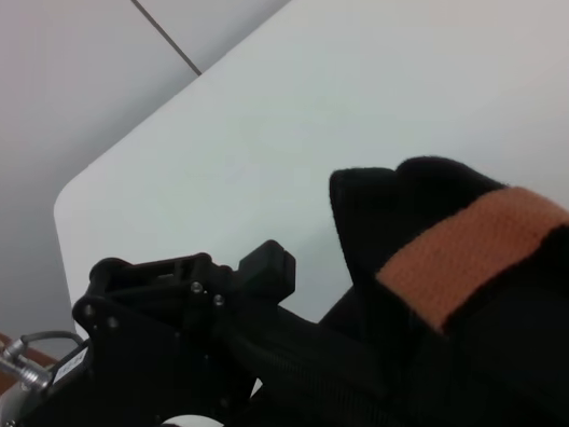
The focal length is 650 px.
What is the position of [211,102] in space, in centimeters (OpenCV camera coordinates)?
(-6.6, -10.0, 59.2)

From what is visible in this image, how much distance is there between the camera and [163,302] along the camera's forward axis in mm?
227

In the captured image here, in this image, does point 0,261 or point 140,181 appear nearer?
point 140,181

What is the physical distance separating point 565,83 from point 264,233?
221mm

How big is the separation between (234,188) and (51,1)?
0.745 ft

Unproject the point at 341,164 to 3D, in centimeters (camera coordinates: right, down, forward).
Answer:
(4.1, -3.5, 46.8)

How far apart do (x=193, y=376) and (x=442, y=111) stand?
0.285 m

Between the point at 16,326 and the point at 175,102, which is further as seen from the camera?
the point at 16,326

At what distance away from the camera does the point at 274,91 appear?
555 mm

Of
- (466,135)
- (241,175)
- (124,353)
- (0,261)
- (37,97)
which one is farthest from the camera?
(0,261)

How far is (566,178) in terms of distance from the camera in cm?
36.9

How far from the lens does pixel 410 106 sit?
0.464 meters

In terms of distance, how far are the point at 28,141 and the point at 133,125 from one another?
98 mm

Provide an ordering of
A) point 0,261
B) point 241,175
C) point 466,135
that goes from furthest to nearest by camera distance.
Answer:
1. point 0,261
2. point 241,175
3. point 466,135

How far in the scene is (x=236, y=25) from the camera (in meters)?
0.627

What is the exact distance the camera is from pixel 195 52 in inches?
24.84

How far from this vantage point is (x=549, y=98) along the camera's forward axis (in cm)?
40.5

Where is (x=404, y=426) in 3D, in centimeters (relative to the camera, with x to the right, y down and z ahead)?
(3.3, 5.9, 17.9)

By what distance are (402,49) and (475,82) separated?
7.8 cm

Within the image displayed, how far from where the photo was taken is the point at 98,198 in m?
0.603

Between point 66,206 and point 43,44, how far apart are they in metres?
0.147

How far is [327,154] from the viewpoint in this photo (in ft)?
1.576

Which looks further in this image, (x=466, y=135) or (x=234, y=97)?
(x=234, y=97)
